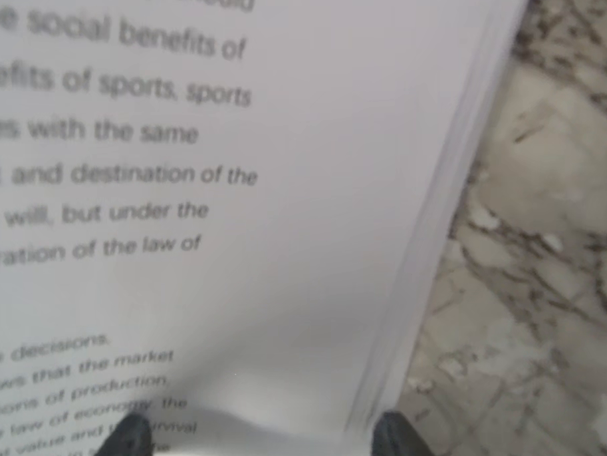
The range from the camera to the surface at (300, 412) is 10.9 cm.
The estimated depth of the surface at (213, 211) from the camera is 8.0 cm.
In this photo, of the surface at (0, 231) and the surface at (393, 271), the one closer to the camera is the surface at (0, 231).
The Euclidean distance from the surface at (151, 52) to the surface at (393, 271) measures 6.4 cm.
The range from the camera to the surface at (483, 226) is 8.9 cm.
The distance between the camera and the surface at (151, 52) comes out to 5.9 cm.
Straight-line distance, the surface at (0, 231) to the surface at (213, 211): 3.4 cm.
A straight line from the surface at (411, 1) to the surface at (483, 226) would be 4.1 cm long.
